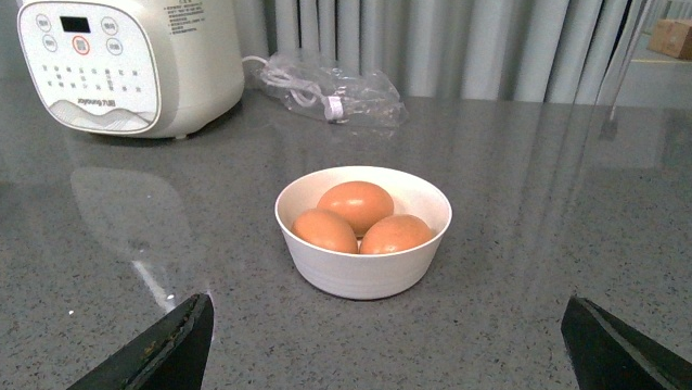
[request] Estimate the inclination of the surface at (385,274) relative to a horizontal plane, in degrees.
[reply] Roughly 75 deg
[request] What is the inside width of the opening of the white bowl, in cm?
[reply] Roughly 11.0cm
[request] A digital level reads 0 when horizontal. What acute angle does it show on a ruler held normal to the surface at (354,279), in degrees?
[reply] Roughly 14 deg
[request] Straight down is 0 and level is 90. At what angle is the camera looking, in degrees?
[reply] Roughly 61 deg
